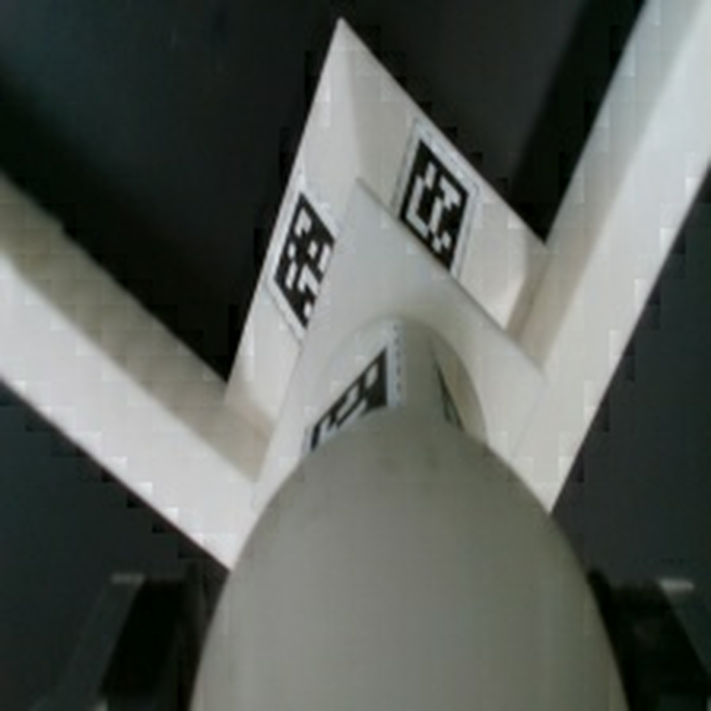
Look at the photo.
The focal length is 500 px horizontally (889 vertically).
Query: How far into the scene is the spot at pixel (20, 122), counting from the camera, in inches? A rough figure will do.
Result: It's about 7 in away.
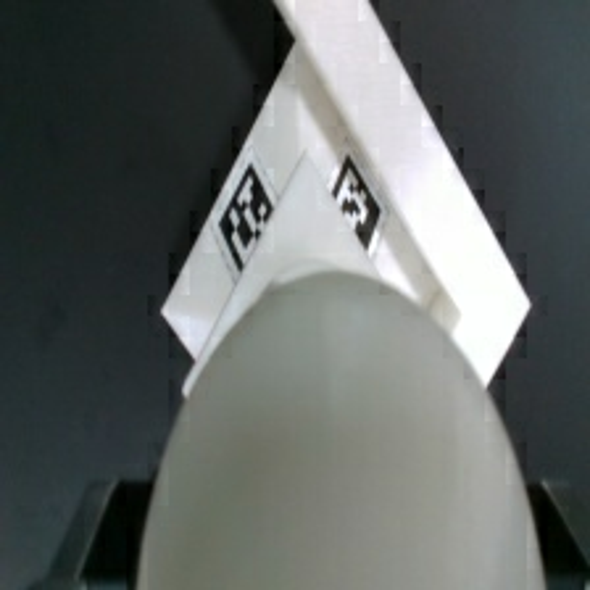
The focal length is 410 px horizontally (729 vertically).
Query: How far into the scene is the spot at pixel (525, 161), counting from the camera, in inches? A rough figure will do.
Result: It's about 7 in away.
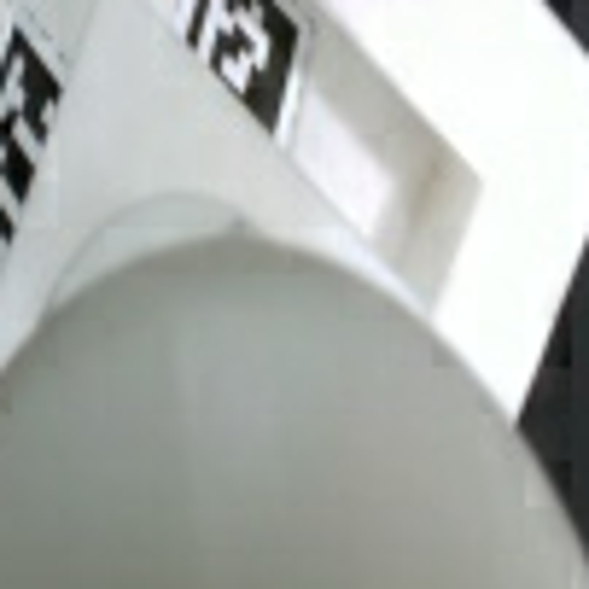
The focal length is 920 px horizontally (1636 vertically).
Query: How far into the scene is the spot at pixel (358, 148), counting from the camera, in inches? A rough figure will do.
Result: It's about 7 in away.
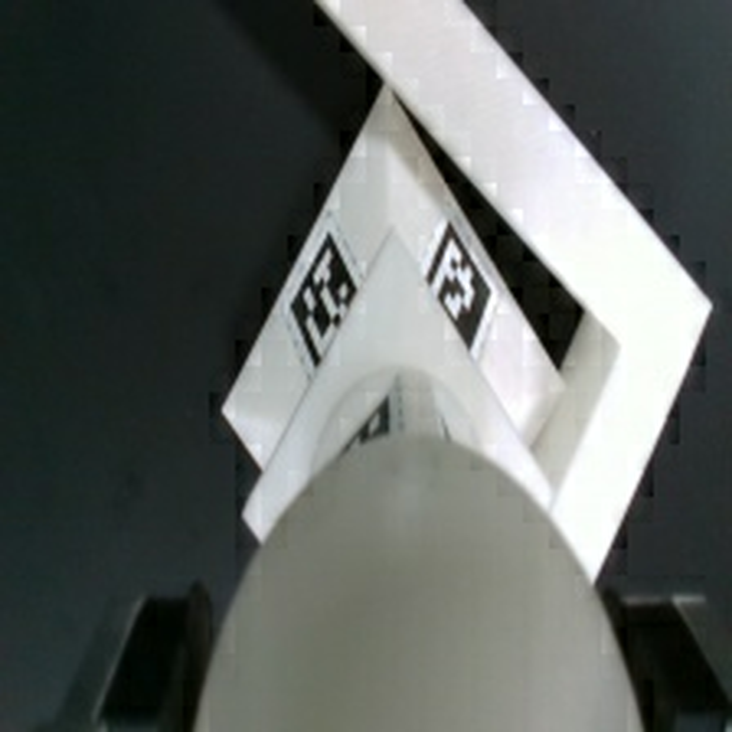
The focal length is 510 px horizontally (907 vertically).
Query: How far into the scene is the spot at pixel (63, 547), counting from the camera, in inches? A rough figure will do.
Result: It's about 8 in away.
